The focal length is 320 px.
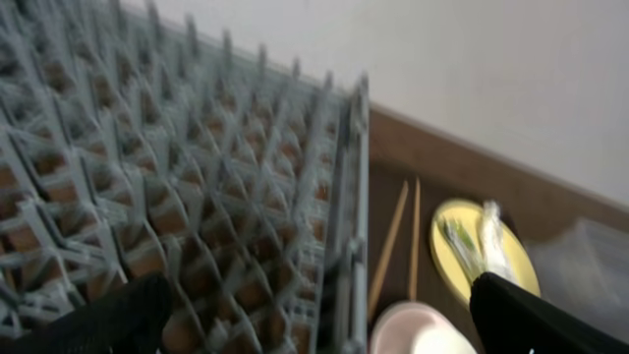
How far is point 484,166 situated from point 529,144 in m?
0.116

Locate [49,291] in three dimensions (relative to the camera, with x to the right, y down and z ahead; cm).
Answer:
(-22.3, 9.5, 26.3)

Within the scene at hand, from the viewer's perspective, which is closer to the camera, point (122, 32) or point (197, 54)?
point (122, 32)

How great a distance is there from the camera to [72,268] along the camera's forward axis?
28.3 cm

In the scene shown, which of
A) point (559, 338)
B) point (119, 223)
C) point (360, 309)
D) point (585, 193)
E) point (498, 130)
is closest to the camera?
point (559, 338)

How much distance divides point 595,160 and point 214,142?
0.779 metres

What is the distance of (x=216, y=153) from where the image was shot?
0.407m

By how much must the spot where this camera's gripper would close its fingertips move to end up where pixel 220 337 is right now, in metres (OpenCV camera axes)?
(-0.087, 0.112, 0.193)

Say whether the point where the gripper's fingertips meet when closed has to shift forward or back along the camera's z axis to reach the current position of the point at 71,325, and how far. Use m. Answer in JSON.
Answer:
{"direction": "back", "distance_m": 0.031}

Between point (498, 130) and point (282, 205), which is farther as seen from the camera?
point (498, 130)

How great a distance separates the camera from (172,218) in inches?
13.66

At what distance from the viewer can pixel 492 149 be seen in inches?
27.12

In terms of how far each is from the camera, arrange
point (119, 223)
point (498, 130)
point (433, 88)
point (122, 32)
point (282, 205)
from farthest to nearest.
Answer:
1. point (498, 130)
2. point (433, 88)
3. point (122, 32)
4. point (282, 205)
5. point (119, 223)

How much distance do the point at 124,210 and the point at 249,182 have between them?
0.139 metres

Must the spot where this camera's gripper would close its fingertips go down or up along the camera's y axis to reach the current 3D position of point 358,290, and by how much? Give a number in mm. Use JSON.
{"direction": "down", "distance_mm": 65}

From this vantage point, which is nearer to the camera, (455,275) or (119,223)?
(119,223)

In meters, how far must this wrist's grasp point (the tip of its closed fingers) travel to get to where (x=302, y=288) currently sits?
0.268

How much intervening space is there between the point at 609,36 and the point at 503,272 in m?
0.409

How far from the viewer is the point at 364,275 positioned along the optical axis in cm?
28.8

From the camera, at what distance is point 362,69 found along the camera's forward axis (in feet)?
1.926

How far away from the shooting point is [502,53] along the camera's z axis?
0.537 m

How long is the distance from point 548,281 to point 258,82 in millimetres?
560

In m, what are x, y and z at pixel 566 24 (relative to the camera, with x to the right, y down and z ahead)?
(0.390, -0.240, 0.494)

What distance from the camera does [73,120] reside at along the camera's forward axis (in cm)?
35.8

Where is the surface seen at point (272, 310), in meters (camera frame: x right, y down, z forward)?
(-0.045, 0.135, 0.325)

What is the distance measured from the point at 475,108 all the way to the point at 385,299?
43.0 cm

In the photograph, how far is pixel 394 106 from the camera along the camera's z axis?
637mm
